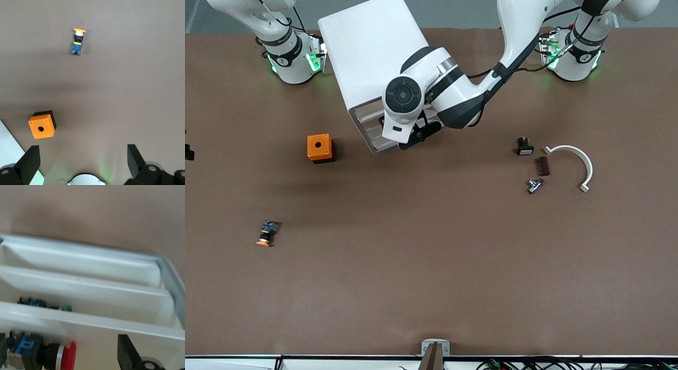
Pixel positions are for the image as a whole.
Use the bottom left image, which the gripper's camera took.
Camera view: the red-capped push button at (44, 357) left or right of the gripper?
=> Confirmed: left.
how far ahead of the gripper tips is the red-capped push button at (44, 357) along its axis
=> About 3.5 cm.
